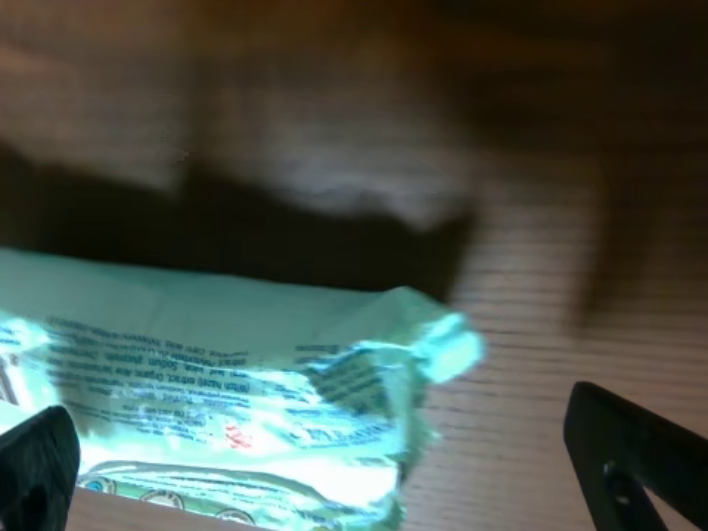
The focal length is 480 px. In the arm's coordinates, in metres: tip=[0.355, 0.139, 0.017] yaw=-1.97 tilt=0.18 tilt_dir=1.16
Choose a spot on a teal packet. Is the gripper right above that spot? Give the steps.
Teal packet: at (239, 384)
Going straight down, the gripper lands at: (307, 439)
Gap right in the image ≈ -0.013 m
Gap up in the image ≈ 0.013 m
Image right, in the arm's axes = (cos(yaw), sin(yaw)) = (cos(-1.97), sin(-1.97)) = (-0.389, -0.921)
Image up, in the arm's axes = (-sin(yaw), cos(yaw)) = (0.921, -0.389)
Move = gap right × image right + gap up × image up = -0.013 × (-0.389, -0.921) + 0.013 × (0.921, -0.389) = (0.017, 0.007) m
New position = tip + move = (0.355, 0.139) + (0.017, 0.007) = (0.372, 0.146) m
Length of the move = √(0.017² + 0.007²) = 0.018 m
Lined up (within 0.02 m)? 0.018 < 0.02, so yes
